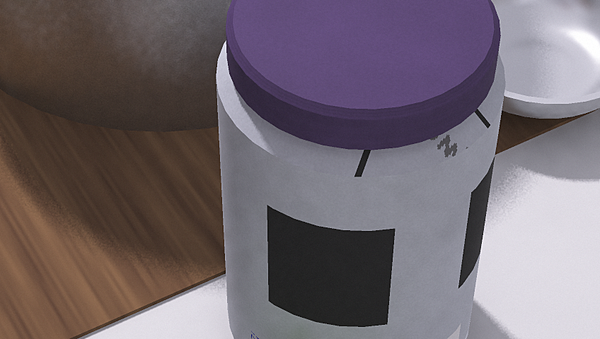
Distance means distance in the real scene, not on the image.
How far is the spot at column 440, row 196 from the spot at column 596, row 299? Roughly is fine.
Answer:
13 cm.
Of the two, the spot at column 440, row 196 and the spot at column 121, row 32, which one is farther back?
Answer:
The spot at column 121, row 32.
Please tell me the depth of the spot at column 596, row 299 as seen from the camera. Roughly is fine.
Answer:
50 cm.
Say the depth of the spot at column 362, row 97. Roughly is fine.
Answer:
37 cm.
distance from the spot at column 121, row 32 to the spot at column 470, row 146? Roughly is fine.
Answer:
17 cm.
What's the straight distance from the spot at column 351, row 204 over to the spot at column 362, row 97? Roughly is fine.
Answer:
3 cm.
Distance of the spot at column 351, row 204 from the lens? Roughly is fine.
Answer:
39 cm.
